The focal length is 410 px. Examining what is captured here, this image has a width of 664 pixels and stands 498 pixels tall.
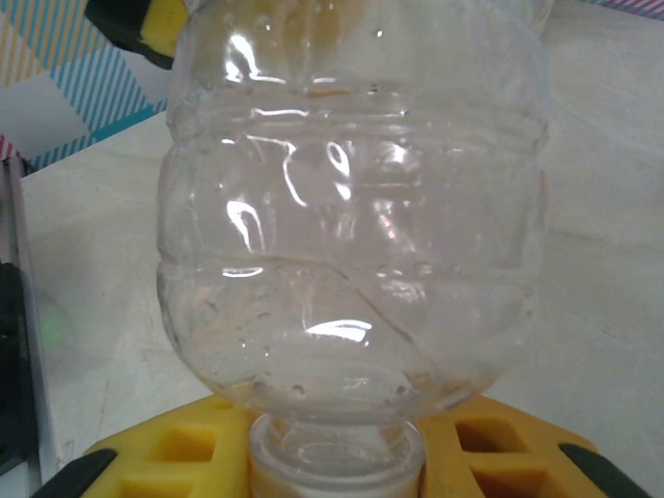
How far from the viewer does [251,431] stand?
0.069m

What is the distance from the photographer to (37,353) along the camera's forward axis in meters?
0.317

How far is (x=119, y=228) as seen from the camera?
1.292ft

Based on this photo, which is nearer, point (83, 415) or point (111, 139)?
point (83, 415)

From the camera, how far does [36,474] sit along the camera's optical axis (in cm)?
25.8

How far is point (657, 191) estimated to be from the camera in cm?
31.1

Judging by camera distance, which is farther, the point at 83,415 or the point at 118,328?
the point at 118,328

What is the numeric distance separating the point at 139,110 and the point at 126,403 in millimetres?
434

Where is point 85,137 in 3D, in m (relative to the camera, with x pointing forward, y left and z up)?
(0.551, 0.330, 0.154)

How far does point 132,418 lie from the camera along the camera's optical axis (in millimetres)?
271

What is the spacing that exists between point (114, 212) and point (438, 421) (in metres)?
0.421

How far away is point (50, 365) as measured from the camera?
1.011 ft

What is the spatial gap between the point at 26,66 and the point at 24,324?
0.323 metres

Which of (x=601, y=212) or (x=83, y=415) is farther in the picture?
(x=601, y=212)

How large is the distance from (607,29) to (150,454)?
603 millimetres

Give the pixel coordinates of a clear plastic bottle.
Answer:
(354, 229)

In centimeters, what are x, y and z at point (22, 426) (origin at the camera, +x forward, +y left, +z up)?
(27.2, 20.5, -11.9)

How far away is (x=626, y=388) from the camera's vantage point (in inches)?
9.03
